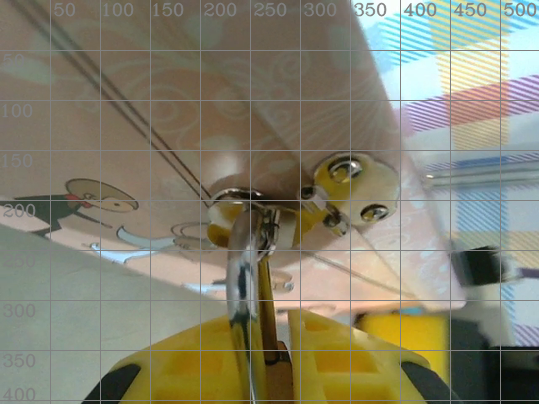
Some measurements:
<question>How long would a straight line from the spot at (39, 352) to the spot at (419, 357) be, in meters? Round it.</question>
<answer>I get 0.13 metres.</answer>
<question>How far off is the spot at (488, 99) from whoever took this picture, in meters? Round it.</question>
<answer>Estimated at 0.53 metres.</answer>
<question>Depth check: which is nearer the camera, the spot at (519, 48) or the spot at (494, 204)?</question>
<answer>The spot at (519, 48), by the look of it.</answer>
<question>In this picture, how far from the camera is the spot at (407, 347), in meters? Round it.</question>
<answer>Around 0.14 metres.</answer>
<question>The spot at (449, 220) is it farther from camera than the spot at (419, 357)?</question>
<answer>yep</answer>
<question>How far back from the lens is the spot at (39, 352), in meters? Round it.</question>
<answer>The camera is 0.12 metres from the spot at (39, 352).</answer>
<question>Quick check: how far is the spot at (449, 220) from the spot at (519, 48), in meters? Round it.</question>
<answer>Around 0.37 metres, point to point.</answer>
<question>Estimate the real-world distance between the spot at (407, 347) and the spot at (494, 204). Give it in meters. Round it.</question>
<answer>Straight line: 0.68 metres.</answer>
